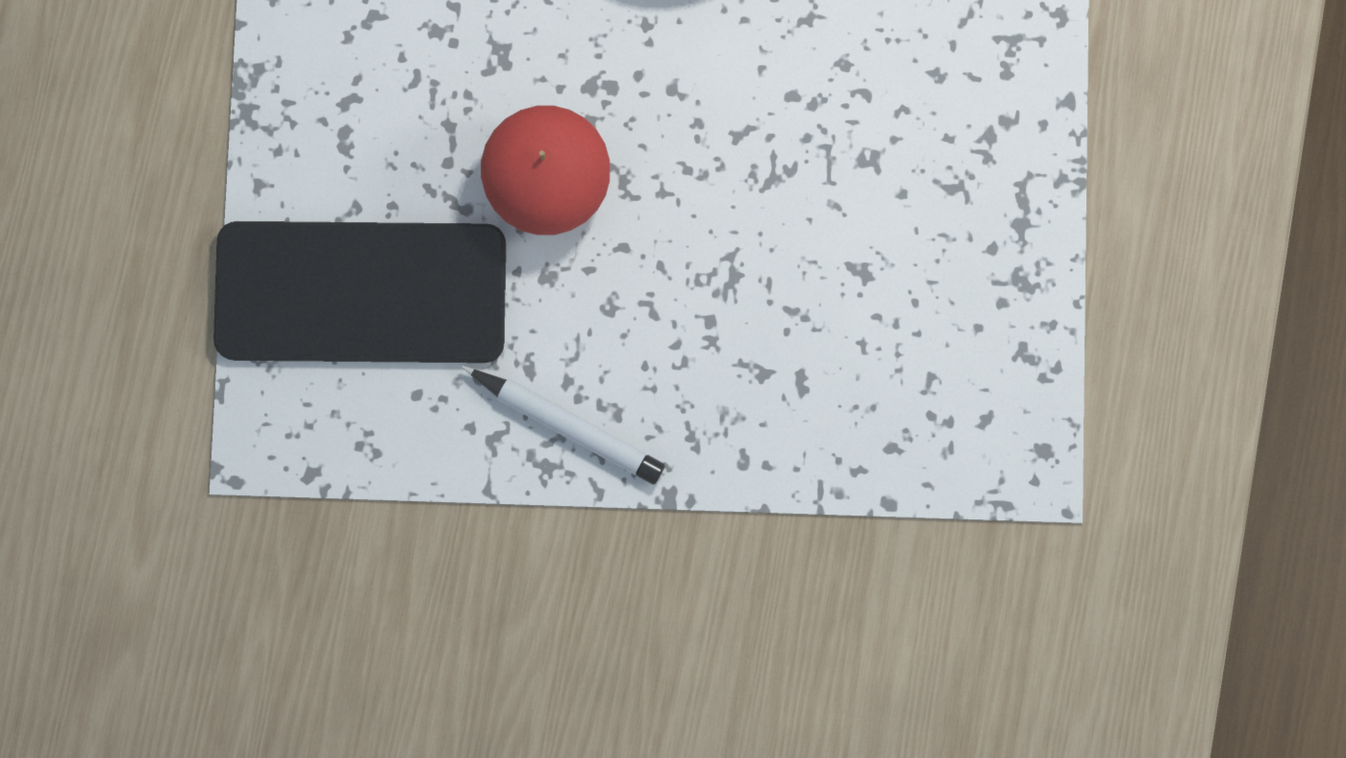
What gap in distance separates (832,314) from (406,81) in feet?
0.821

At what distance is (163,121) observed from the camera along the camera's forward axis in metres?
1.273

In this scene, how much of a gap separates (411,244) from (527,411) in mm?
104

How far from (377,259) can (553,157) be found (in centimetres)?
11.3

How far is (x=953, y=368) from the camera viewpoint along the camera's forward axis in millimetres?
1258

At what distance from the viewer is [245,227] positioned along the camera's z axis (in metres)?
1.256

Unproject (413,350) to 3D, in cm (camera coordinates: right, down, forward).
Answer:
(-13.1, -1.4, 124.9)

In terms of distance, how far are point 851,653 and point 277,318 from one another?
335 millimetres

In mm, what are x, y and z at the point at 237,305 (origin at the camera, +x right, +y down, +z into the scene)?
(-220, -37, 1251)

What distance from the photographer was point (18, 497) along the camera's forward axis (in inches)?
49.17

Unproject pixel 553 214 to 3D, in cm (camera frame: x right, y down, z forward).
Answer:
(-5.9, -8.1, 121.7)

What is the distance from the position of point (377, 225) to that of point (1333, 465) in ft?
3.651

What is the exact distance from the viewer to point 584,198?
1.219 metres

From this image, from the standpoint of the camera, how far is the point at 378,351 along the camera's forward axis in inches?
49.16

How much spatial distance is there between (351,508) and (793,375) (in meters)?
0.234

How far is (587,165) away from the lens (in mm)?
1215

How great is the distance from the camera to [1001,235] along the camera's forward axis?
126.7 centimetres

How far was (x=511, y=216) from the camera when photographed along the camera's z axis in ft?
4.016
